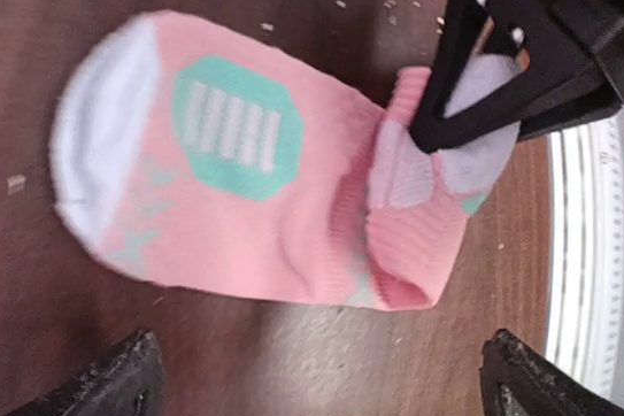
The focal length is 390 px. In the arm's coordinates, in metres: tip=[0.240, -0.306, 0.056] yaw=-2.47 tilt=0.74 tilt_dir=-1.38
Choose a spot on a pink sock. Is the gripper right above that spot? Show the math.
Pink sock: at (218, 167)
Going straight down, the gripper lands at: (273, 321)
Gap right in the picture ≈ -0.025 m
Gap up in the picture ≈ 0.056 m
Picture right, in the arm's axes = (cos(yaw), sin(yaw)) = (cos(-2.47), sin(-2.47)) = (-0.783, -0.622)
Picture up, in the arm's axes = (-sin(yaw), cos(yaw)) = (0.622, -0.783)
Move = gap right × picture right + gap up × picture up = -0.025 × (-0.783, -0.622) + 0.056 × (0.622, -0.783) = (0.054, -0.028) m
Goal = tip + move = (0.240, -0.306) + (0.054, -0.028) = (0.294, -0.334) m
Length of the move = √(0.054² + (-0.028)²) = 0.061 m
Lined up (within 0.02 m)? 0.061 ≥ 0.02, so no
